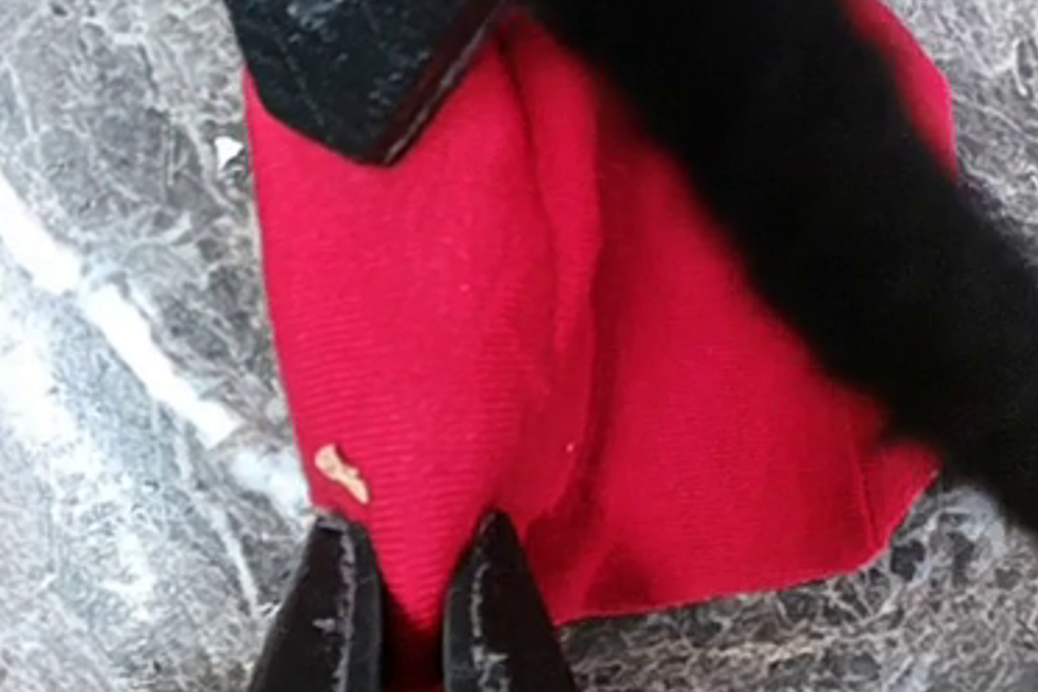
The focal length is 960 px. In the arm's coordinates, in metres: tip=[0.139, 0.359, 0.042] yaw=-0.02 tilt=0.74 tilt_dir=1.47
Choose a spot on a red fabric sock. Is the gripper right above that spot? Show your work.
Red fabric sock: at (523, 333)
Going straight down, the gripper lands at: (406, 566)
Offset right in the picture: about 0.010 m
Offset up in the picture: about 0.020 m
Picture right, in the arm's axes = (cos(yaw), sin(yaw)) = (cos(-0.02), sin(-0.02)) = (1.000, -0.020)
Picture up, in the arm's axes = (-sin(yaw), cos(yaw)) = (0.020, 1.000)
Move = offset right * picture right + offset up * picture up = 0.010 * (1.000, -0.020) + 0.020 * (0.020, 1.000) = (0.010, 0.020) m
New position = tip + move = (0.139, 0.359) + (0.010, 0.020) = (0.149, 0.379) m
Length of the move = sqrt(0.010^2 + 0.020^2) = 0.022 m
Lined up (within 0.02 m)? 0.022 >= 0.02, so no
